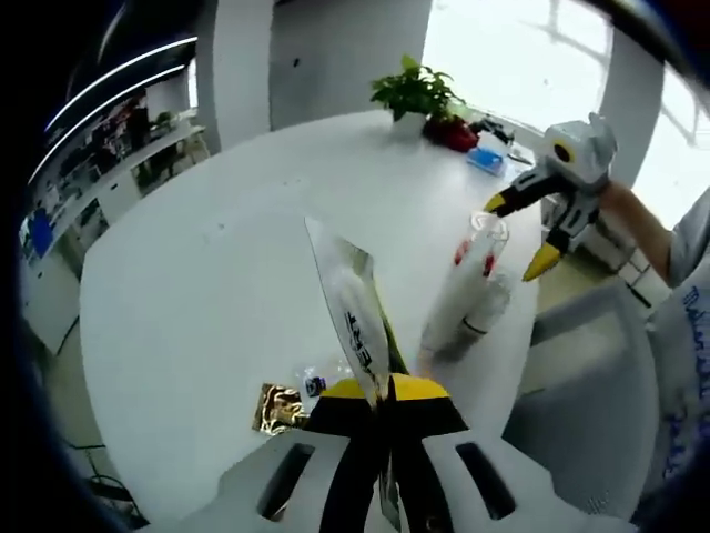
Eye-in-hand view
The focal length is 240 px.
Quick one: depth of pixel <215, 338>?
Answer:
25.6 cm.
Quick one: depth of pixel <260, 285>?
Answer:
32.0 cm.
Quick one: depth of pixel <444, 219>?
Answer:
47.0 cm.
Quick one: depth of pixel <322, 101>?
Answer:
211.6 cm.
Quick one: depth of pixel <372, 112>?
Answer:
128.0 cm.
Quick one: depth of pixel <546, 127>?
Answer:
140.8 cm.
